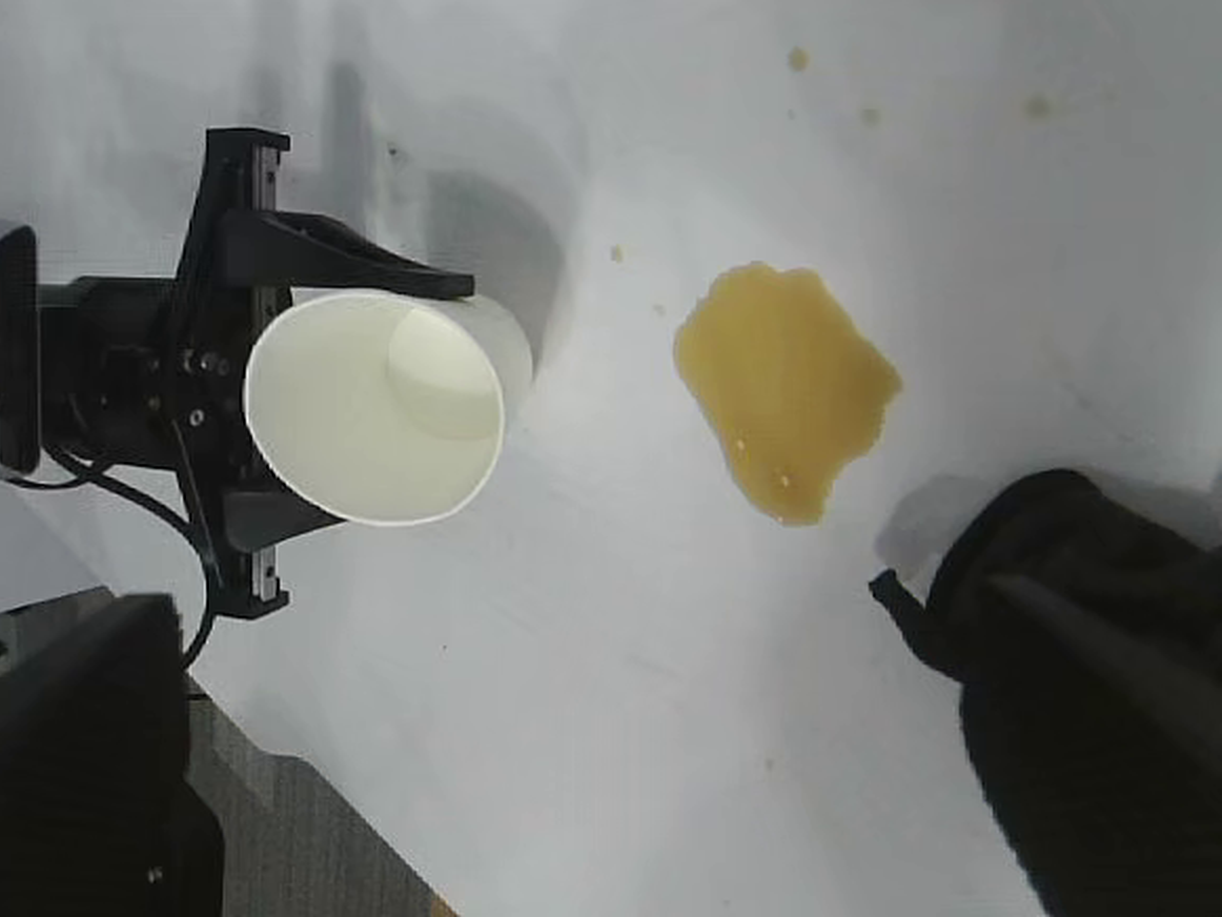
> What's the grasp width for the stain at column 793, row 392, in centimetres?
6.3 centimetres
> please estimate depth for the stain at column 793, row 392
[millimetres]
301 millimetres
